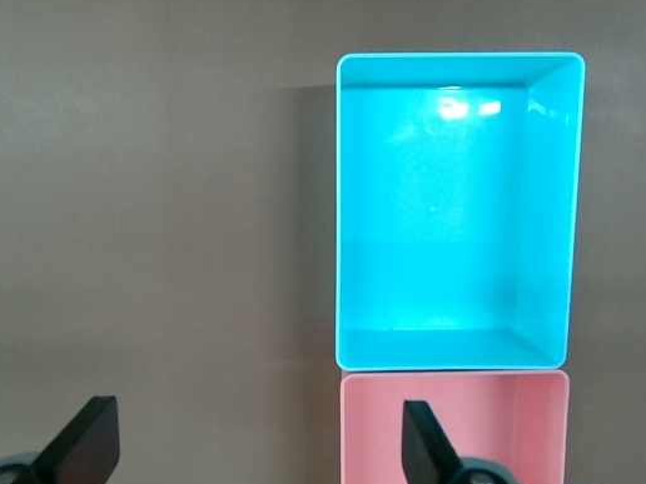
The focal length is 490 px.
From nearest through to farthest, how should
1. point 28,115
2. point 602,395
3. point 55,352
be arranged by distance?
1. point 28,115
2. point 55,352
3. point 602,395

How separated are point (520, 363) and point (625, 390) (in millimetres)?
218

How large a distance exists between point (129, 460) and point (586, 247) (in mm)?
640

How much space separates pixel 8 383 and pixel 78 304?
0.14 metres

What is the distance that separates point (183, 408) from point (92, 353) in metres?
0.14

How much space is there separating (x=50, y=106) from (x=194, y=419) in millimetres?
427

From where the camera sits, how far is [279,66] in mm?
564

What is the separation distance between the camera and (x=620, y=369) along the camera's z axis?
24.83 inches

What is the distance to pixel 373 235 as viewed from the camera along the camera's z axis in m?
0.59

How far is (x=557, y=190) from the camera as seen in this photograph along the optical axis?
52.0 cm

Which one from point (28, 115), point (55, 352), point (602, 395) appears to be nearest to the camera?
point (28, 115)

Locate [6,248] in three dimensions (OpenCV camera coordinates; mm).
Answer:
(-393, 8, 577)

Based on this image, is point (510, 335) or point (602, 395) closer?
point (510, 335)

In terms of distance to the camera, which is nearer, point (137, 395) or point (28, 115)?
point (28, 115)

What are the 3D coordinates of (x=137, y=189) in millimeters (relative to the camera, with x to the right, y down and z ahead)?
(-226, -64, 575)

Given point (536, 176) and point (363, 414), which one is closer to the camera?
point (536, 176)

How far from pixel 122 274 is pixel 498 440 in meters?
0.52

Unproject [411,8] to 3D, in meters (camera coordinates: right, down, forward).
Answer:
(0.102, -0.272, 0.563)

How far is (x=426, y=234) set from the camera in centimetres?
59.7

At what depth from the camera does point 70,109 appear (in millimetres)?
559

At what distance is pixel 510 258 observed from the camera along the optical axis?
60.4cm

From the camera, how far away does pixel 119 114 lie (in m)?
0.56

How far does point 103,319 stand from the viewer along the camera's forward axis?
0.59 m
